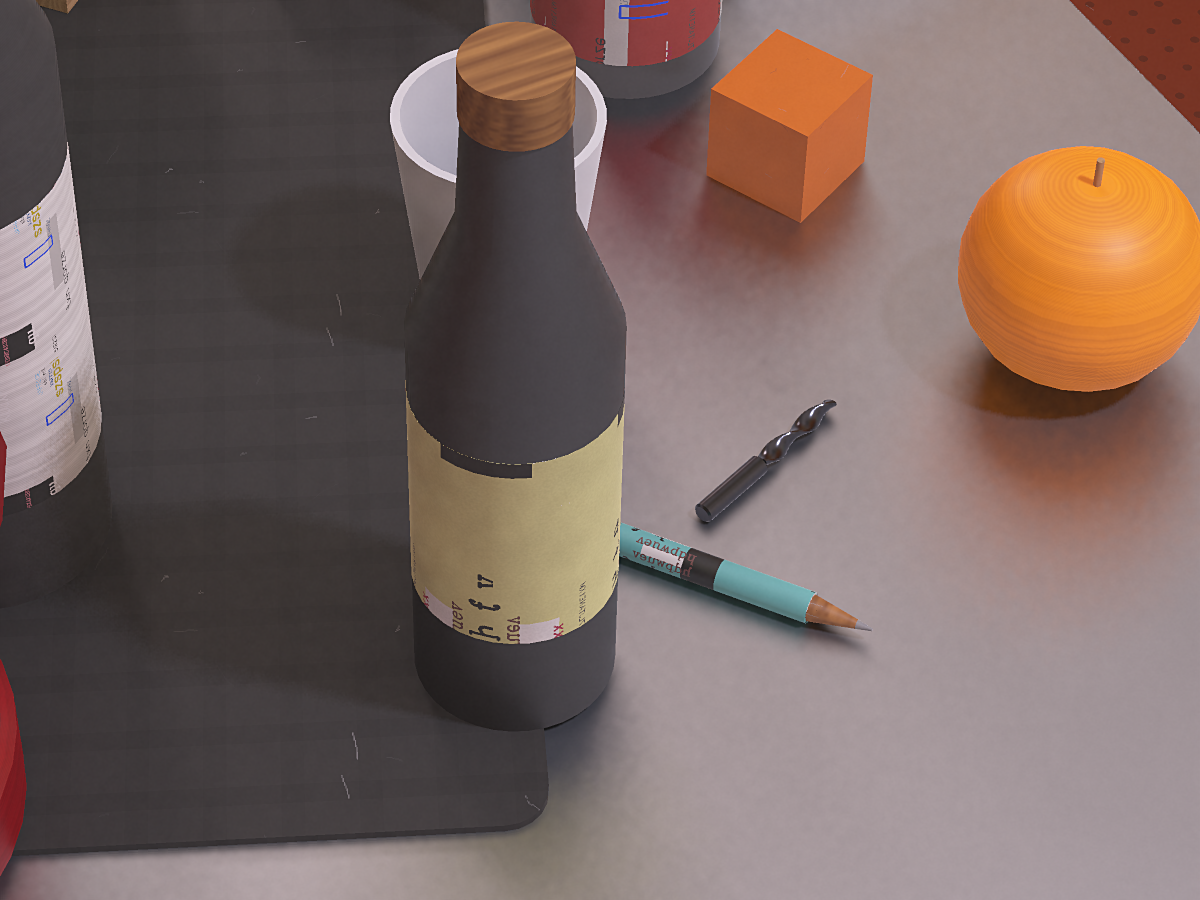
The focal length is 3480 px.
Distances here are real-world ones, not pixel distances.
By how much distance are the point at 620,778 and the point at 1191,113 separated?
138.1 cm

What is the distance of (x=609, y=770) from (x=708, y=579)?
7.5 centimetres

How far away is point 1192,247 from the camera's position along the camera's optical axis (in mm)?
1082

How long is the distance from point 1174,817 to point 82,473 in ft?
1.10

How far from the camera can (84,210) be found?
1.16m

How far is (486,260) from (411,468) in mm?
88

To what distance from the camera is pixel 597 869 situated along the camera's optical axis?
3.237ft

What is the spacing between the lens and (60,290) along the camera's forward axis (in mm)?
977

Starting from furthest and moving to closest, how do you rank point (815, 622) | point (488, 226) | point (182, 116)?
point (182, 116) → point (815, 622) → point (488, 226)

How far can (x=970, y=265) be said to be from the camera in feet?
3.58

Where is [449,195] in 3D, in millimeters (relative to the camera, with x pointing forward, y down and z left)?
(1056, -77, 46)

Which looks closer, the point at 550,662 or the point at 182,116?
the point at 550,662

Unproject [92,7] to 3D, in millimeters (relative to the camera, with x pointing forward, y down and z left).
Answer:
(1236, -157, 180)

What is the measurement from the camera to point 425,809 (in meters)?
1.00

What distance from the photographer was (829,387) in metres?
1.12

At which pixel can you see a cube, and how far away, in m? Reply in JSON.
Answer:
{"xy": [788, 125], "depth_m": 1.146}

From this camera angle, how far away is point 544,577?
3.177ft

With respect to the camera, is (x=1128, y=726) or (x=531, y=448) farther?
(x=1128, y=726)
